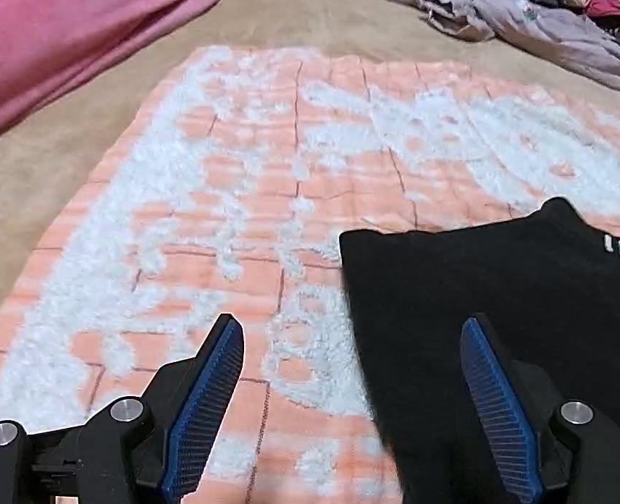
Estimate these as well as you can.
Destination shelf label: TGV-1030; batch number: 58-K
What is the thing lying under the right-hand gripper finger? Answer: A black piece of clothing
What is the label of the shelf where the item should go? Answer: TGV-1030
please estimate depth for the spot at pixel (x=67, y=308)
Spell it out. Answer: two hundred twelve millimetres
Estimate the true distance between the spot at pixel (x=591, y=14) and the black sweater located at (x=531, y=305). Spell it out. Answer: one thousand six hundred one millimetres
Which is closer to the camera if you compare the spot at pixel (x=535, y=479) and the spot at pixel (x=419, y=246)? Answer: the spot at pixel (x=535, y=479)
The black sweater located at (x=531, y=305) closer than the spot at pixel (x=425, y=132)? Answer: yes
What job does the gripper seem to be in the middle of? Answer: Handling or folding laundry
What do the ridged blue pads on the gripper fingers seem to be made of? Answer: Rubber or soft plastic
